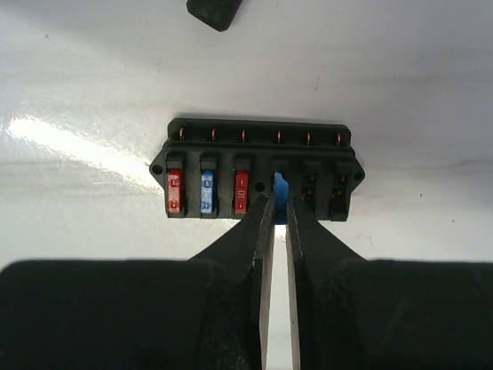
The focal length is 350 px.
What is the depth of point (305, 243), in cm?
9.0
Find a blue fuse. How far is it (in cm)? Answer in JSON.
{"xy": [208, 177], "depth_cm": 16.3}
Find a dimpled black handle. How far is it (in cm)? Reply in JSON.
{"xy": [214, 2], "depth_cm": 15.3}
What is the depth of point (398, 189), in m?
0.21
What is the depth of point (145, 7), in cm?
16.5
